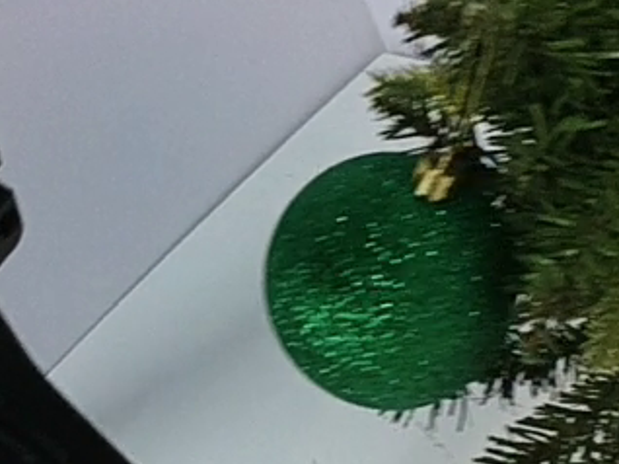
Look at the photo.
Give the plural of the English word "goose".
It is "geese".
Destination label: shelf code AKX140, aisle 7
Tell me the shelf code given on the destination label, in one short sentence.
The shelf code is AKX140.
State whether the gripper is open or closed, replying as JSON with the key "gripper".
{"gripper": "open"}
How far does the camera sit from the sparkly green ball at (386, 279)? A rough figure will do.
The sparkly green ball at (386, 279) has a depth from the camera of 17 centimeters.
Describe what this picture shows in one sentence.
A sparkly green bauble with a gold cap hangs among green artificial pine branches in front of a plain white and pale grey background, with dark gripper parts at the left edge.
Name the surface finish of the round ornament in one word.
Glittery
